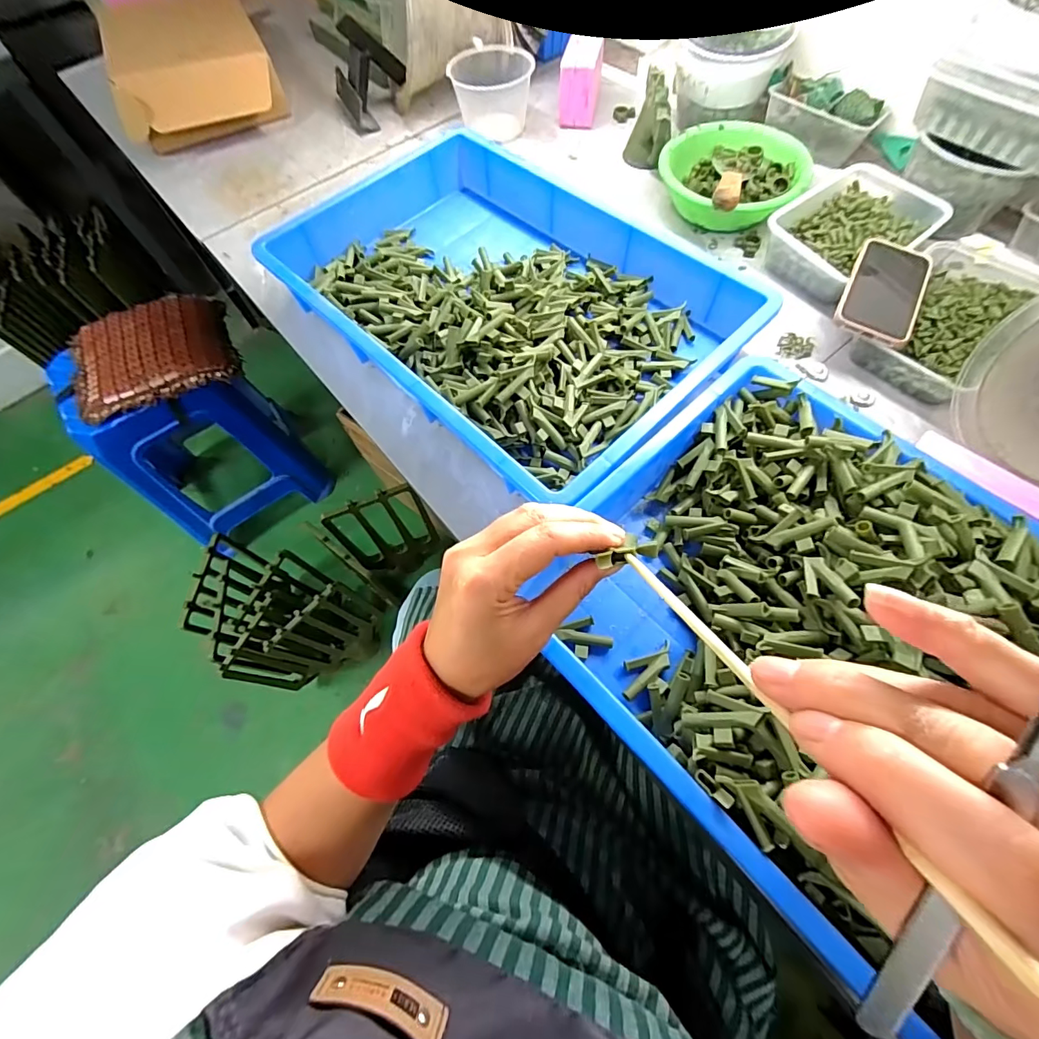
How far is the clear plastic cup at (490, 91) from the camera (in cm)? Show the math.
Edges: (495, 44), (496, 142)
Physical span ≈ 17.4 cm
Apparent span = √((496 − 495)² + (142 − 44)²) = 98 px
Focal length ≈ 460 px
Distance = focal length × physical span / apparent span = 460 × 17.4 / 98 = 81.7 cm
